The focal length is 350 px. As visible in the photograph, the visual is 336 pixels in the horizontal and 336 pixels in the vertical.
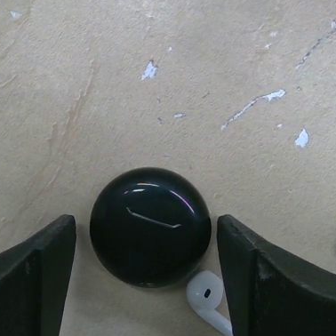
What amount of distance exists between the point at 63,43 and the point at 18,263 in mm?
102

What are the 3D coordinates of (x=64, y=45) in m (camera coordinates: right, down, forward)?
(-0.045, -0.053, 0.153)

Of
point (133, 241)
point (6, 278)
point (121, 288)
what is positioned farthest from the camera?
point (121, 288)

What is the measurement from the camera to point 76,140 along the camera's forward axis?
0.154 meters

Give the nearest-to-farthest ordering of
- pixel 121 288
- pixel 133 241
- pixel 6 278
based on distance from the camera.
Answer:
pixel 6 278 < pixel 133 241 < pixel 121 288

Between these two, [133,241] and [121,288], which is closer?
[133,241]

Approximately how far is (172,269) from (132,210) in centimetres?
2.8

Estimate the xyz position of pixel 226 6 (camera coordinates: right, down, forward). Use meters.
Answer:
(0.024, -0.068, 0.151)

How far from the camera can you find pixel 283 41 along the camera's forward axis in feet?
0.495

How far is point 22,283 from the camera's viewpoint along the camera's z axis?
85 millimetres

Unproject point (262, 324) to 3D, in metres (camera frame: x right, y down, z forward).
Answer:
(0.025, 0.042, 0.092)

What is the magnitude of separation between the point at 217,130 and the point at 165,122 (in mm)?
22

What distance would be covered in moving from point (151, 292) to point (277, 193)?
71 millimetres

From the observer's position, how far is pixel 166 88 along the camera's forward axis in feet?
0.500

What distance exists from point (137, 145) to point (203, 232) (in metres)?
0.047

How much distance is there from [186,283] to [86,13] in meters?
0.126

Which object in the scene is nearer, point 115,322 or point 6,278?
point 6,278

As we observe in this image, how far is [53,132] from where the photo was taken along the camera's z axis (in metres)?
0.154

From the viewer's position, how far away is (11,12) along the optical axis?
15.3cm

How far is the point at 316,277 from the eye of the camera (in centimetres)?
8.2

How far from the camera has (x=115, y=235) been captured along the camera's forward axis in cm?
13.4

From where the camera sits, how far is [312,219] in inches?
6.00
